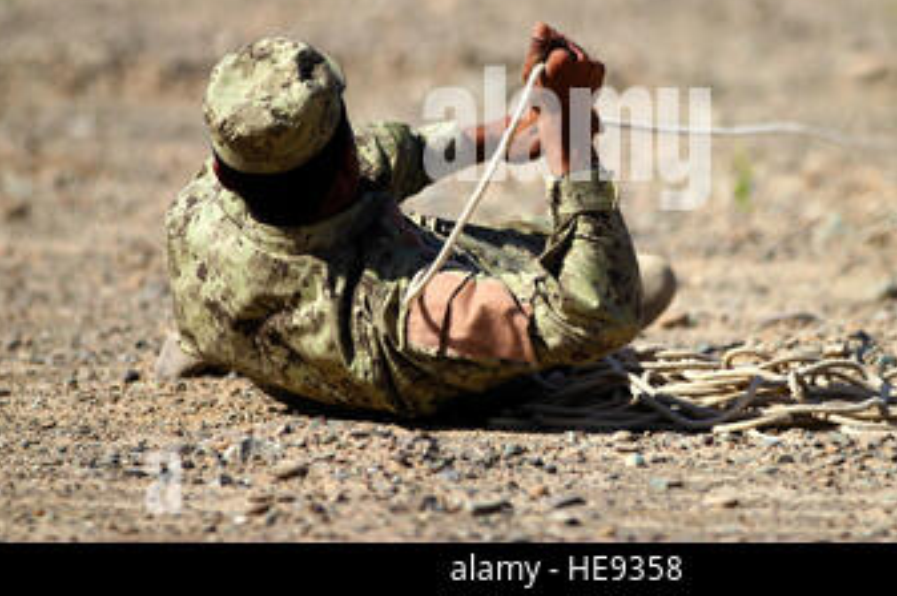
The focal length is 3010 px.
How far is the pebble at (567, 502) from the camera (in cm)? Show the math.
Opposite edges: (552, 504), (585, 499)
True size ≈ 7.2 cm
Size in the image = √((585 − 552)² + (504 − 499)²) = 33 px
Distance = focal length × true size ÷ size in the image = 3010 × 7.2 ÷ 33 = 656.7 cm
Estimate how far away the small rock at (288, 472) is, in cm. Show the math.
Opposite edges: (272, 474), (309, 469)
True size ≈ 8.4 cm
Size in the image = √((309 − 272)² + (474 − 469)²) = 37 px
Distance = focal length × true size ÷ size in the image = 3010 × 8.4 ÷ 37 = 683.4 cm
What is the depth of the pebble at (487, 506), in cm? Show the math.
Opposite edges: (468, 509), (511, 505)
True size ≈ 9.1 cm
Size in the image = √((511 − 468)² + (509 − 505)²) = 43 px
Distance = focal length × true size ÷ size in the image = 3010 × 9.1 ÷ 43 = 637.0 cm
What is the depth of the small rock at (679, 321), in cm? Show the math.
Opposite edges: (658, 321), (694, 320)
True size ≈ 12.2 cm
Size in the image = √((694 − 658)² + (321 − 320)²) = 36 px
Distance = focal length × true size ÷ size in the image = 3010 × 12.2 ÷ 36 = 1020.1 cm
